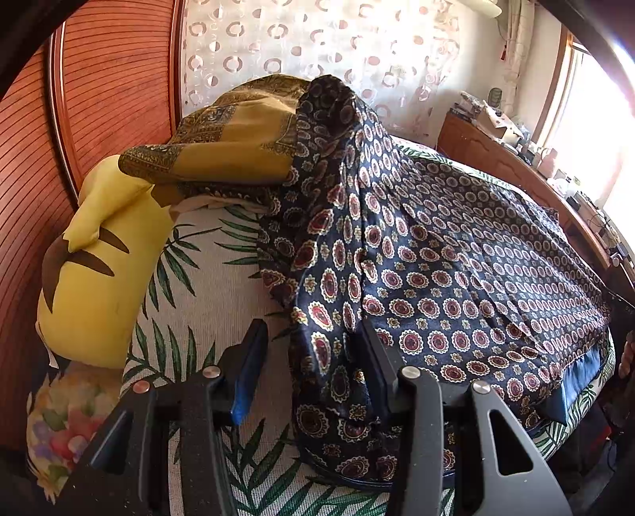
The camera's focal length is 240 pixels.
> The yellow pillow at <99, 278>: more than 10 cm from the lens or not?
Yes.
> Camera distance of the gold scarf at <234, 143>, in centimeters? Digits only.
15.3
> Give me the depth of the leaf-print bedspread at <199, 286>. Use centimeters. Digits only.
13.4
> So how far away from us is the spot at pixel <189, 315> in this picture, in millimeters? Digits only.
122
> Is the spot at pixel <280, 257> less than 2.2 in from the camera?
No.
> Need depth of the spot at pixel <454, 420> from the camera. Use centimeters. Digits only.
6.2
